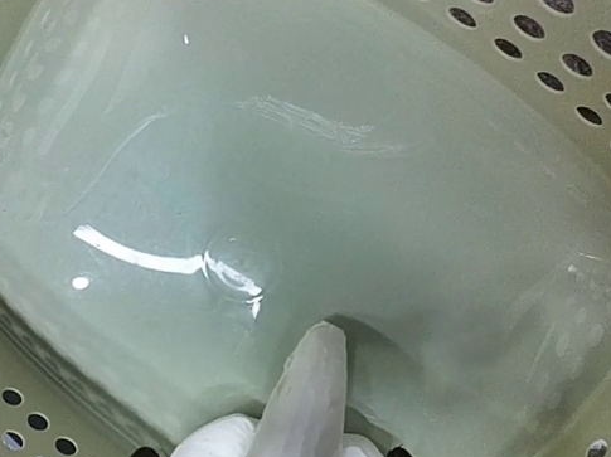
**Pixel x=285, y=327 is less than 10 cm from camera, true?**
no

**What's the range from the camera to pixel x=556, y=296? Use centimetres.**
12.5 cm

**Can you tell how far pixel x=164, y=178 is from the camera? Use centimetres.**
13.7 cm

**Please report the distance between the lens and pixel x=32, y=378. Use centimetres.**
14.4 cm

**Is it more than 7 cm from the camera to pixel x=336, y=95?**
yes

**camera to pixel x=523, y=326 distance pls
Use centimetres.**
12.7 cm

